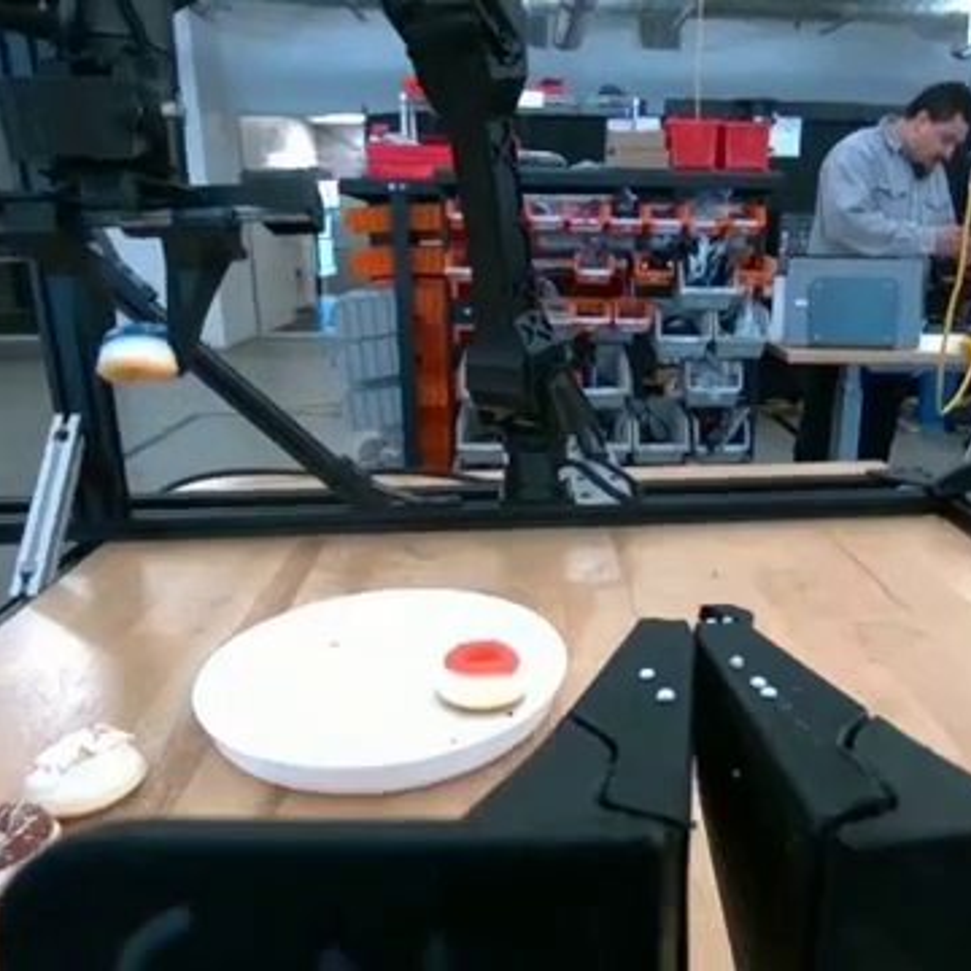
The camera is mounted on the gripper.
> After a quarter turn to the left, which edge would the white plate at (x=319, y=710) be closer to, the top or bottom?
bottom
> Is it true that the part of the white plate at (x=319, y=710) is anywhere but the left half of the image?
no
